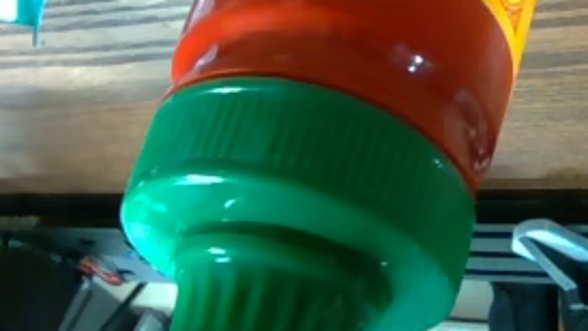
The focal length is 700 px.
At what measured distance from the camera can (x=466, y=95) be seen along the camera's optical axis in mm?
84

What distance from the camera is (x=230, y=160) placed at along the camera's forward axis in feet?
0.25

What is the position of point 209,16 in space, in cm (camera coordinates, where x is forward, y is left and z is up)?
(9.0, 1.0, 1.9)

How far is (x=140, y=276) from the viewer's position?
481 mm

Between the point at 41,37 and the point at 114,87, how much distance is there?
4.0 centimetres

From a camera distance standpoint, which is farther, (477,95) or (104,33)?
(104,33)

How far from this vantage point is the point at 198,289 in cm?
8.1

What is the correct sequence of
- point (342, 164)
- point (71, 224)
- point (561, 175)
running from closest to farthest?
point (342, 164) < point (561, 175) < point (71, 224)

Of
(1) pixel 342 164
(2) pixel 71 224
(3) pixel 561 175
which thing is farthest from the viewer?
(2) pixel 71 224

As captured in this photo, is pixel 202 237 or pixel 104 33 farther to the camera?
pixel 104 33

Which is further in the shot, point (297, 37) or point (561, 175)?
point (561, 175)

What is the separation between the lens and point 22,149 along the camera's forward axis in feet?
1.47

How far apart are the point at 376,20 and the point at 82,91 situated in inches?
12.34

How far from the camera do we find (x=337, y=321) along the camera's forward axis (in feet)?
0.26

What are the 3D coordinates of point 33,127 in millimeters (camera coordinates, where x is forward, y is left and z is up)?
(419, 145, 23)

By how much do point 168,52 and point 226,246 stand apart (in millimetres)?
251

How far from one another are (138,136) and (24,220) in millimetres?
140

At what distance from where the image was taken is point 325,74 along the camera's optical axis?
0.258 ft

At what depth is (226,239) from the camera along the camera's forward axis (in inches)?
3.13

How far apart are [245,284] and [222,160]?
14mm

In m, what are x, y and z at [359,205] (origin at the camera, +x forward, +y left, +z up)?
(0.075, -0.007, -0.004)

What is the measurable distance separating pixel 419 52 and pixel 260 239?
0.03m

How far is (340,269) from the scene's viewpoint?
0.08 meters
